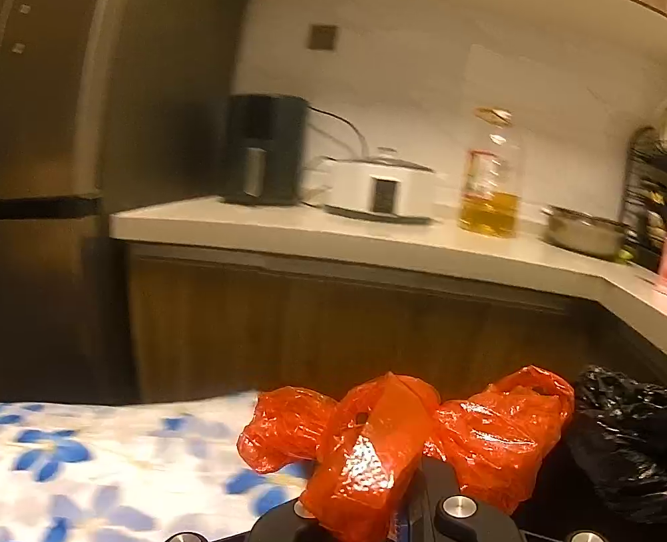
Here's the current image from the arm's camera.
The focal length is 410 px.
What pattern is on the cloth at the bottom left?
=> It has blue flowers on a white background.
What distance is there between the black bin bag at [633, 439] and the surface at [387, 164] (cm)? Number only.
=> 85.8
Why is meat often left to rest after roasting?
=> Resting helps the meat keep its juices when it is cut.
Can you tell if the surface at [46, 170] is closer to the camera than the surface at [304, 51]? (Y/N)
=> Y
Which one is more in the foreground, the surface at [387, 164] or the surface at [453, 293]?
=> surface at [453, 293]
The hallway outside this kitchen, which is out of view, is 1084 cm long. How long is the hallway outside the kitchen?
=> The hallway is 1084 cm long.
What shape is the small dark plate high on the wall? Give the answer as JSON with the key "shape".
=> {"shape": "square"}
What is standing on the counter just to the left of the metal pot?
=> A bottle of yellow liquid
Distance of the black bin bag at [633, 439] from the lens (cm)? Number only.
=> 12.4
